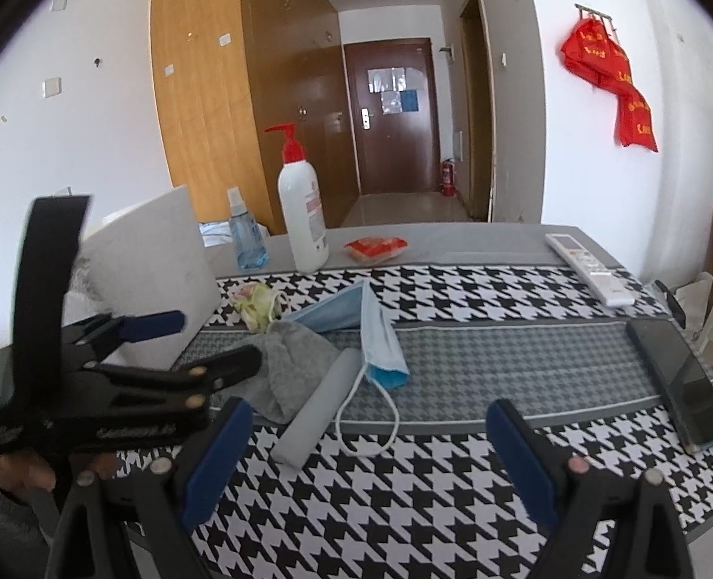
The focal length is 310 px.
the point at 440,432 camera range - 18.2 cm.
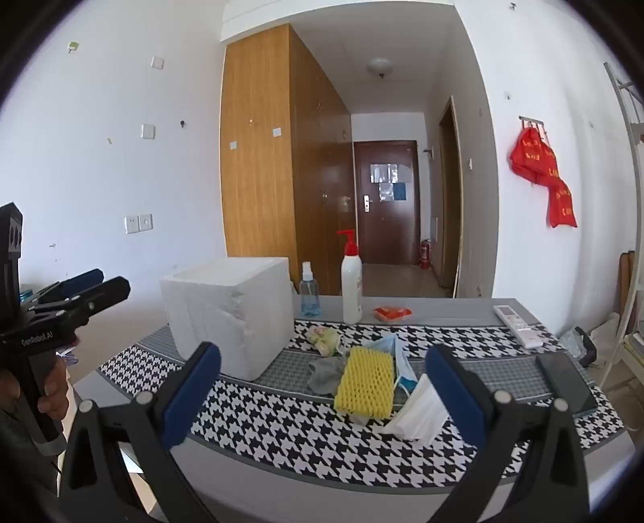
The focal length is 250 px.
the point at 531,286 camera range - 112.4 cm.
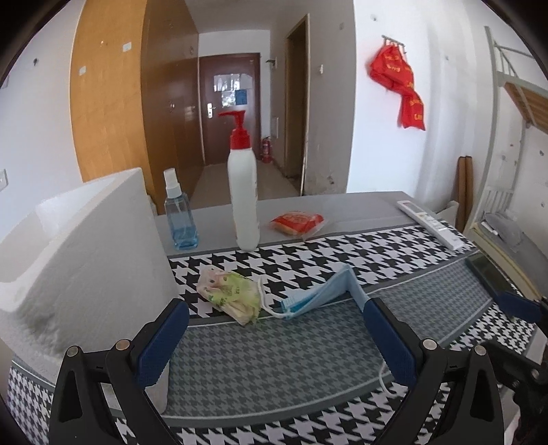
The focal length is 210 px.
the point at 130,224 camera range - 14.2 cm.
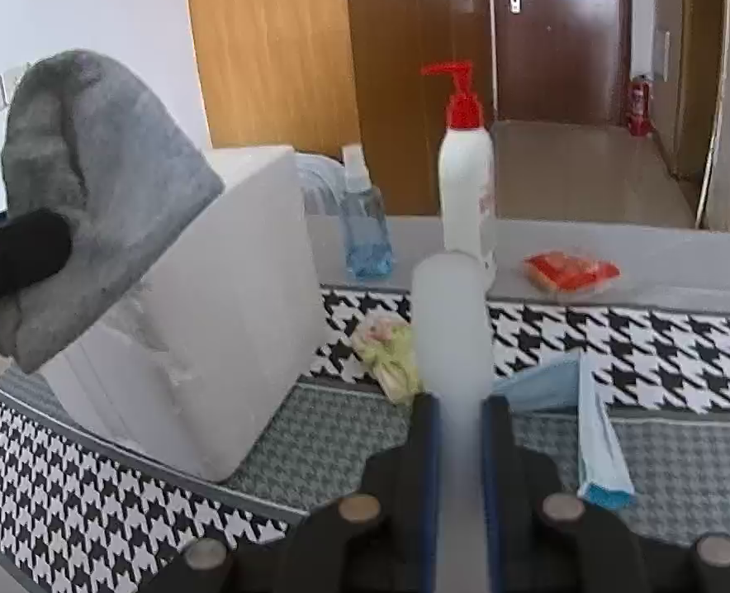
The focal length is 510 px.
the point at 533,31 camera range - 319.9 cm.
